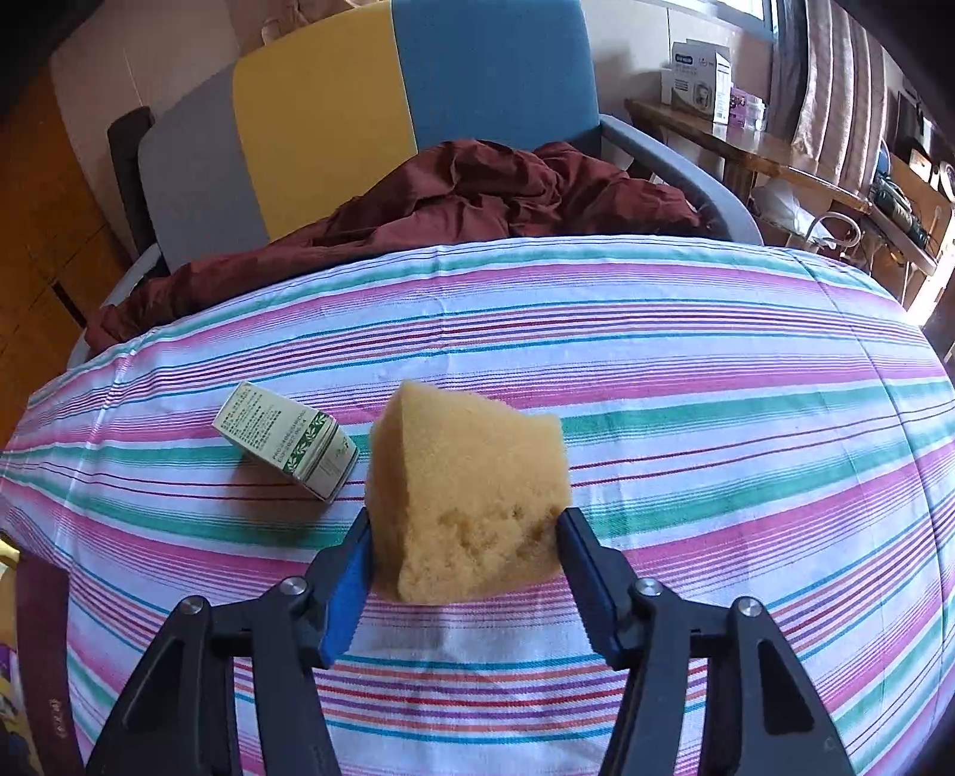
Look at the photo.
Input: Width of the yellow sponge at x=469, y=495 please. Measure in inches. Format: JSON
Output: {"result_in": 2.4}
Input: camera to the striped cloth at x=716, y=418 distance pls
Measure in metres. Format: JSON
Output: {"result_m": 0.150}
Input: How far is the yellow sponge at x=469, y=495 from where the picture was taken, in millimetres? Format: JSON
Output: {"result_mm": 97}
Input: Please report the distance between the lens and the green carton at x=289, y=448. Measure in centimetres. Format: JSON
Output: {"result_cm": 13.7}
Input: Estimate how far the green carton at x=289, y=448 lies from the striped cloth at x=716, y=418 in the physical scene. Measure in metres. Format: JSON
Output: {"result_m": 0.196}
